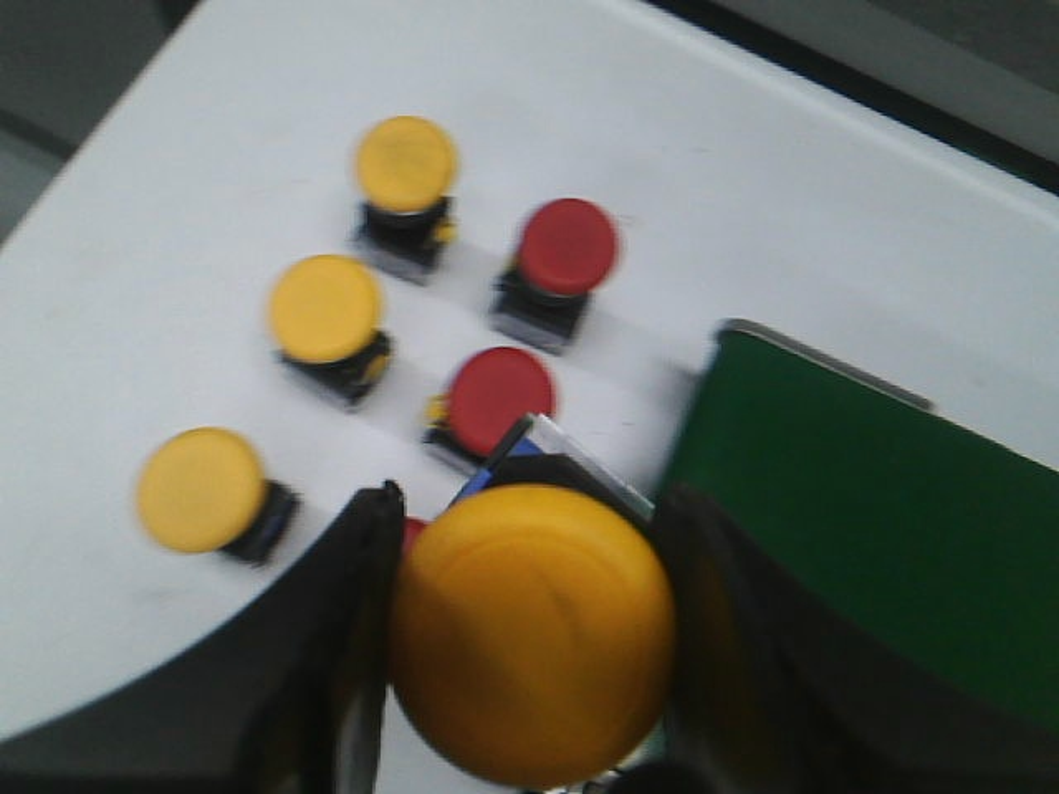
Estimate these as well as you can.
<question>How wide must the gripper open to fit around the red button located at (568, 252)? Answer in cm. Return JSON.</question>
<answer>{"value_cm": 3.3}</answer>
